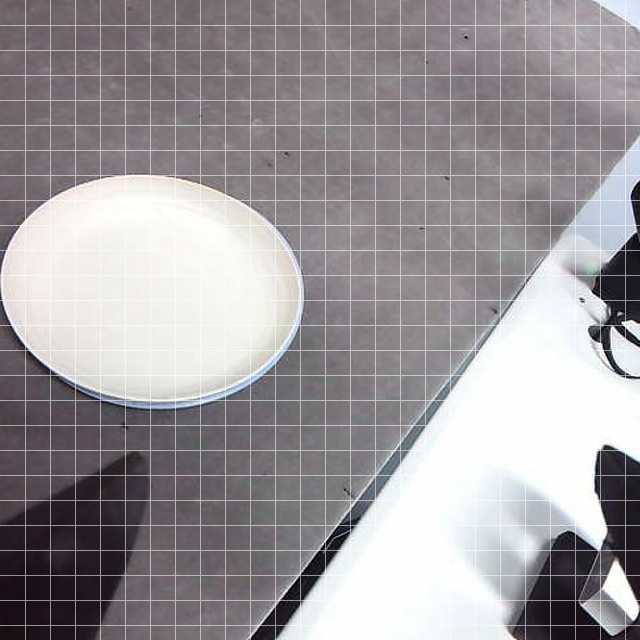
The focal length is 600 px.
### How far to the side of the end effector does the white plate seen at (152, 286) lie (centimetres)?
left by 17.1

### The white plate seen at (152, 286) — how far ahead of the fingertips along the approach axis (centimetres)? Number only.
34.2

